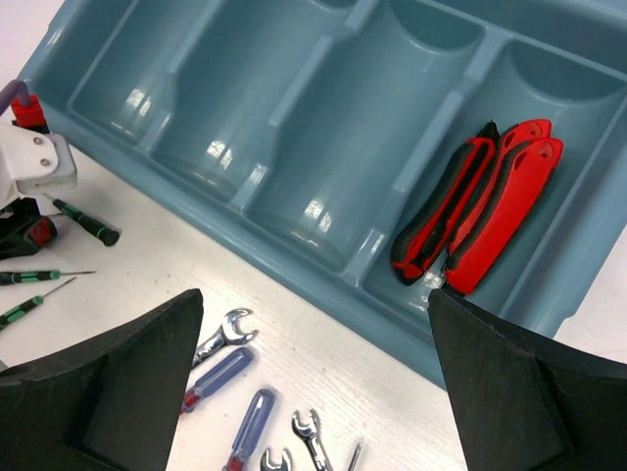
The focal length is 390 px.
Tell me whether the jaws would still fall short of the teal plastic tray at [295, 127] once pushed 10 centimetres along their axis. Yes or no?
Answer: yes
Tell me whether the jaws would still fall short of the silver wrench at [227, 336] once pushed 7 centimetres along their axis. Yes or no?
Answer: yes
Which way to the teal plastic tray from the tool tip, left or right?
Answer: left
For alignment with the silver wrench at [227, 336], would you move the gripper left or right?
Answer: left
